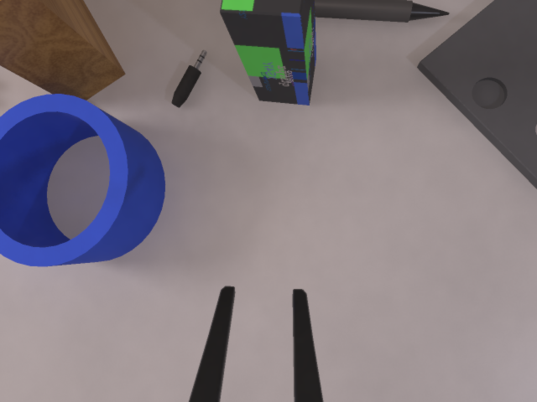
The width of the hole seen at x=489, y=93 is 0.7 inches.
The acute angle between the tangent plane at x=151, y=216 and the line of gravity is 0°.
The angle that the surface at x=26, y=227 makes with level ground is 90°.
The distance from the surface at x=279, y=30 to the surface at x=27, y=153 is 7.1 inches.
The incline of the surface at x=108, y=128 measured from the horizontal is 1°.
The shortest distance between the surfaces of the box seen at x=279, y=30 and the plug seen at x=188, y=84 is 1.5 inches.
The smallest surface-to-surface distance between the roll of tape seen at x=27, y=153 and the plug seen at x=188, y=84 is 1.1 inches.
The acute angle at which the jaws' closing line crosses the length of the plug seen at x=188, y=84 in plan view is 64°.
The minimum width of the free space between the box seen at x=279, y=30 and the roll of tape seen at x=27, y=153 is 3.0 inches.
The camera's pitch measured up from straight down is 10°.
